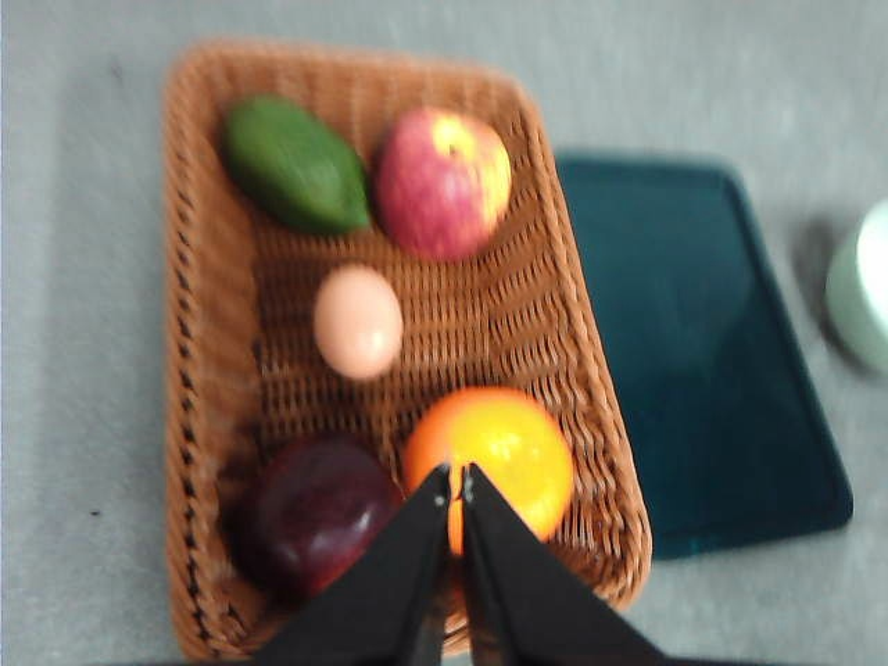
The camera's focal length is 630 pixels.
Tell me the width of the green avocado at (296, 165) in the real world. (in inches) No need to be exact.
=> Around 2 in
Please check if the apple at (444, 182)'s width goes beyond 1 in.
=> Yes
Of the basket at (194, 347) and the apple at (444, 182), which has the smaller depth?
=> The basket
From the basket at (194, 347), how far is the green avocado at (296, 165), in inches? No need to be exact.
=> Around 4 in
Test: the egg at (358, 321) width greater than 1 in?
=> Yes
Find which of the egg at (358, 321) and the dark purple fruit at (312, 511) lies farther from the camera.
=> The egg
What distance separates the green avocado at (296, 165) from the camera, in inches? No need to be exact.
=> Around 12 in
